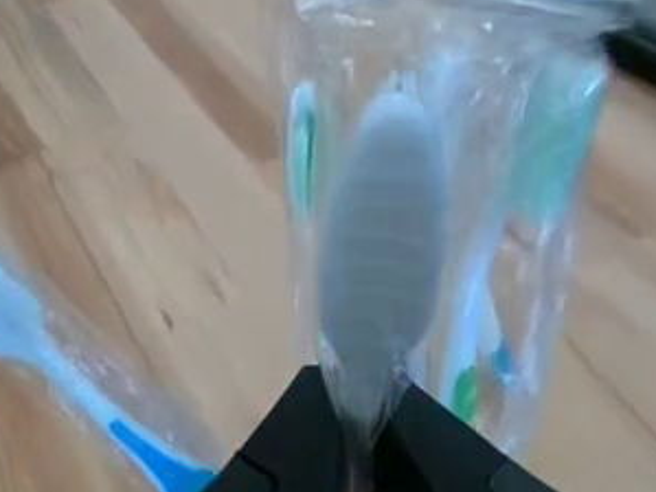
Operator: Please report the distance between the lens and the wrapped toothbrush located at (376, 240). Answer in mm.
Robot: 85 millimetres
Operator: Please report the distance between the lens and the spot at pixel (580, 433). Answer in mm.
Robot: 271 millimetres
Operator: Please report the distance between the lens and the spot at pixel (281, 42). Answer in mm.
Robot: 483 millimetres
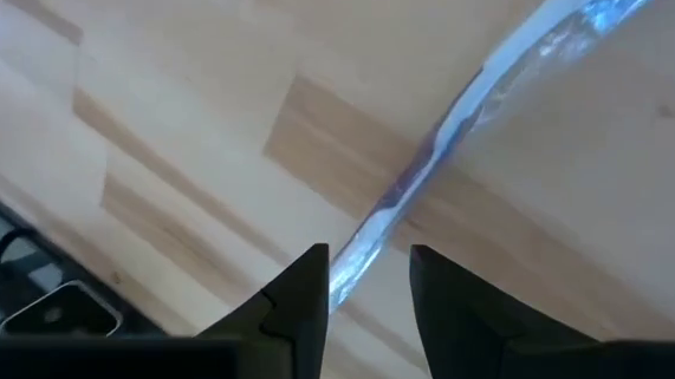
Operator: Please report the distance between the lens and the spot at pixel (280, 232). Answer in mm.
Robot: 163 millimetres
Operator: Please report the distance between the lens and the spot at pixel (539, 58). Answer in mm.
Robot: 105 millimetres
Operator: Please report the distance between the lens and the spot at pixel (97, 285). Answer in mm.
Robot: 228 millimetres
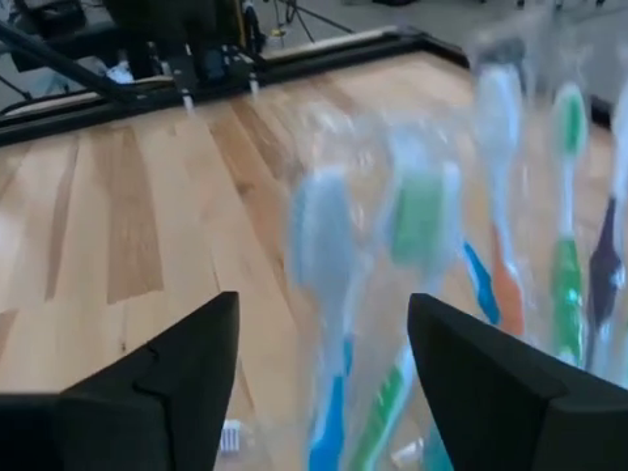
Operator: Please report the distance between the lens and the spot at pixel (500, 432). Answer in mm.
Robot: 70 millimetres
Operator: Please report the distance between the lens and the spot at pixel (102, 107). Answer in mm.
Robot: 623 millimetres
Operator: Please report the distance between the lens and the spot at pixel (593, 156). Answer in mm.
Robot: 446 millimetres
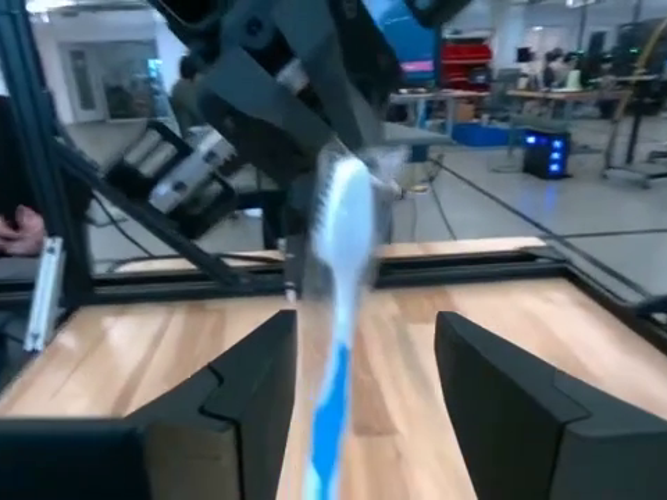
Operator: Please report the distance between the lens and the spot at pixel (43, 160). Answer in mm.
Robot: 567 millimetres
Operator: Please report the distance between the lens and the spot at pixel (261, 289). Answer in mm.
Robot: 663 millimetres
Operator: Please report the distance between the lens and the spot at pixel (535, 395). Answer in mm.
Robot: 66 millimetres
